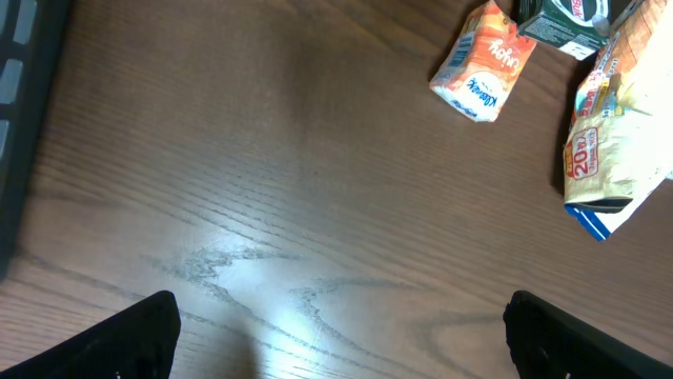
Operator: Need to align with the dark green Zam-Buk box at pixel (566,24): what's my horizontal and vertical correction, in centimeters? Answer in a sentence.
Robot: To face the dark green Zam-Buk box head-on, the hand should translate 16.0 cm to the right and 7.2 cm up.
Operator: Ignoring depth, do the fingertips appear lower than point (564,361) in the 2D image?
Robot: No.
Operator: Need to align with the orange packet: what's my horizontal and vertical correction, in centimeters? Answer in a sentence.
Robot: To face the orange packet head-on, the hand should translate 9.8 cm to the right and 3.7 cm up.
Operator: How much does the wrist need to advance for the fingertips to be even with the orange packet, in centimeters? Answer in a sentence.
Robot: In the pointing direction, the distance still to close between the jaws and the orange packet is 18.4 cm.
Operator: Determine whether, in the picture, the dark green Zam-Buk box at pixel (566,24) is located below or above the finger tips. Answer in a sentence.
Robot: The dark green Zam-Buk box at pixel (566,24) appears above the finger tips in the picture.
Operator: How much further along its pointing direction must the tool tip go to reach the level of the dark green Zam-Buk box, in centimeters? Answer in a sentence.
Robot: Looking down the gripper's axis, the fingertips are behind the dark green Zam-Buk box by 19.4 cm.
